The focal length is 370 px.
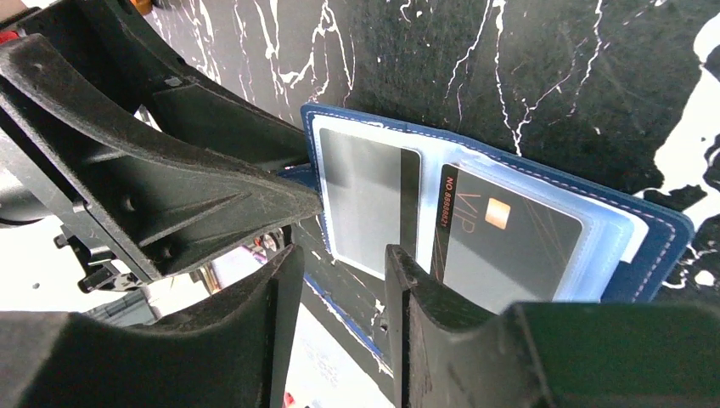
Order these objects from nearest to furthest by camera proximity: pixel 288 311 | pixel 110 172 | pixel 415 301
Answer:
1. pixel 415 301
2. pixel 288 311
3. pixel 110 172

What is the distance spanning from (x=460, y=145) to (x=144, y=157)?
0.114m

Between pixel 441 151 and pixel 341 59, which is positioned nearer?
pixel 441 151

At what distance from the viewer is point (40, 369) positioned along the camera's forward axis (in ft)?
0.099

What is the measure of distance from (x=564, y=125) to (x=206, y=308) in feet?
0.374

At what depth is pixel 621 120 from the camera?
0.102m

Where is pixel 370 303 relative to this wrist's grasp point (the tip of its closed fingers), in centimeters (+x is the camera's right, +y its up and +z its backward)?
(1.5, -5.5, -13.0)

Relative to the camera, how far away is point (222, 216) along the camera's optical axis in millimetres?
166

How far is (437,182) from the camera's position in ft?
0.491

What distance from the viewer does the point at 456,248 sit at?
0.520ft

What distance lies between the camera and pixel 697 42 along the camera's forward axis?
0.276 ft

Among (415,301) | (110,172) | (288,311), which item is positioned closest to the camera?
(415,301)

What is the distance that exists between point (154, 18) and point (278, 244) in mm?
253

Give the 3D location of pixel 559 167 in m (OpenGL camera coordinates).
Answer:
(0.066, 0.013, -0.121)

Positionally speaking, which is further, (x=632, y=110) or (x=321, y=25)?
(x=321, y=25)

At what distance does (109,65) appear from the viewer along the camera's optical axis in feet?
0.531

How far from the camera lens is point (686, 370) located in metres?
0.030

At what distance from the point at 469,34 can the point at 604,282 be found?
9.4 centimetres

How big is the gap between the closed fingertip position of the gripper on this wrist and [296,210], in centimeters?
3.5

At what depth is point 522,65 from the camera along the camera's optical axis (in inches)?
4.56

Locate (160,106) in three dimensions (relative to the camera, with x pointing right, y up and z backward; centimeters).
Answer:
(-9.8, 4.9, -17.9)

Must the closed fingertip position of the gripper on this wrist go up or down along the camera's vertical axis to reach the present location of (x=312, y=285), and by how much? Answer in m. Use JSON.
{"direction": "down", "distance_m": 0.057}

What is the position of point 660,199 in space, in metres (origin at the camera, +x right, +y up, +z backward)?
(0.085, 0.002, -0.103)

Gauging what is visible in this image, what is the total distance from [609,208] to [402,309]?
7.0 cm

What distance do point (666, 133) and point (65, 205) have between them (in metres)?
0.198

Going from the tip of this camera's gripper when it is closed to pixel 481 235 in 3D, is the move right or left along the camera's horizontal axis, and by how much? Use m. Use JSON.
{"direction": "right", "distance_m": 0.056}

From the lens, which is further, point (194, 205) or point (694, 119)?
point (194, 205)
